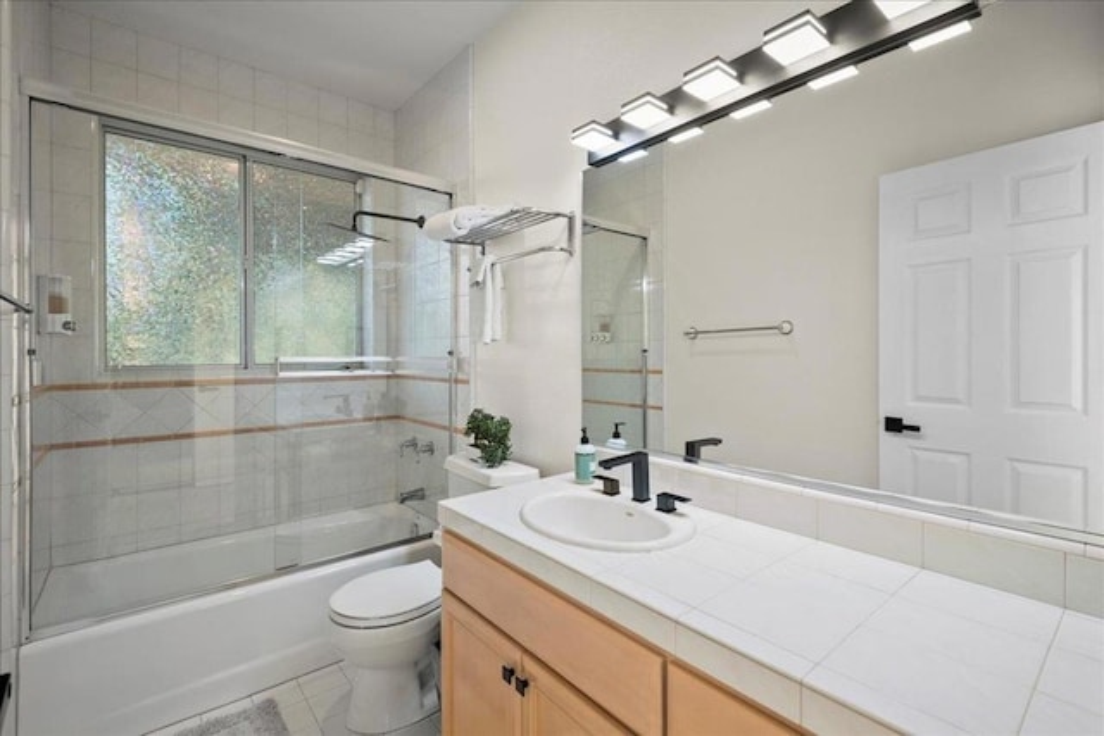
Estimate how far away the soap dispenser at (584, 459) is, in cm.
163.0
